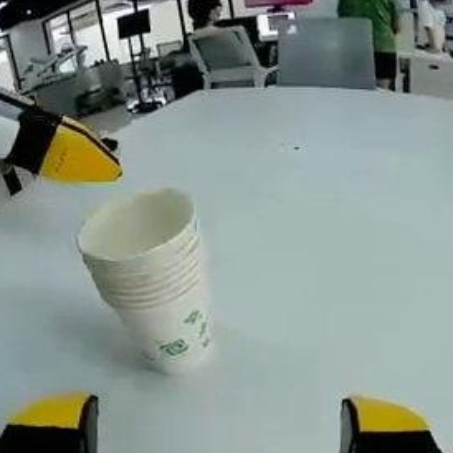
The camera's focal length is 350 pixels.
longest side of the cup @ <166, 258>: 0.132 metres
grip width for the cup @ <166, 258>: 0.065 metres
